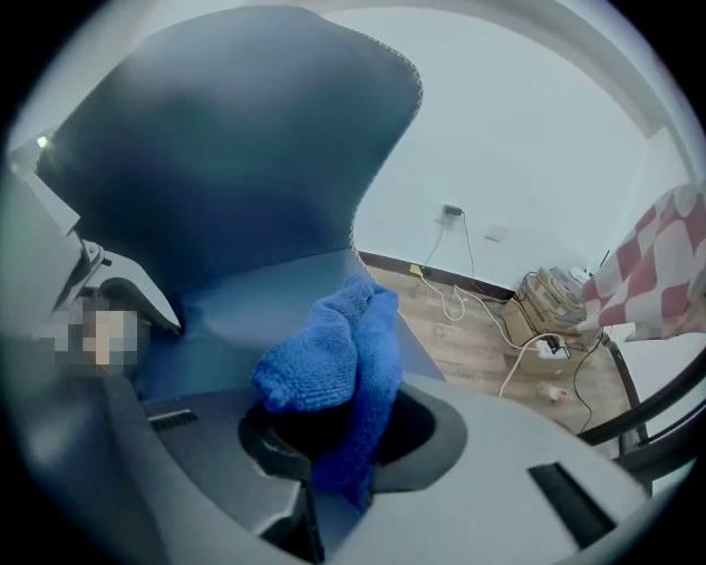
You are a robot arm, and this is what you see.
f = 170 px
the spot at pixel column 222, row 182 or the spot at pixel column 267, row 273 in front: spot at pixel column 222, row 182
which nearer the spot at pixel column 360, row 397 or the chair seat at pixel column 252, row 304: spot at pixel column 360, row 397
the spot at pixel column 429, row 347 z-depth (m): 0.62
